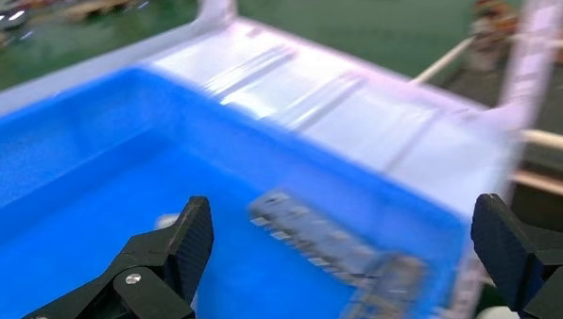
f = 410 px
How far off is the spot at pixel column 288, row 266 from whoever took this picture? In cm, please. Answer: 31.8 cm.
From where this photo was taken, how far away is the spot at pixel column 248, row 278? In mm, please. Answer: 312 mm from the camera.
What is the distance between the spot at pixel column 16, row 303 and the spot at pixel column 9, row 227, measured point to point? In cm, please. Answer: Roughly 7.8 cm.
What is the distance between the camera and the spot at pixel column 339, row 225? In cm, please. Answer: Roughly 33.7 cm from the viewpoint.
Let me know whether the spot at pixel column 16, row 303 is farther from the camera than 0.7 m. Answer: No.
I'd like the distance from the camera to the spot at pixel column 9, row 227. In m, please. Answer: I'd estimate 0.352 m.
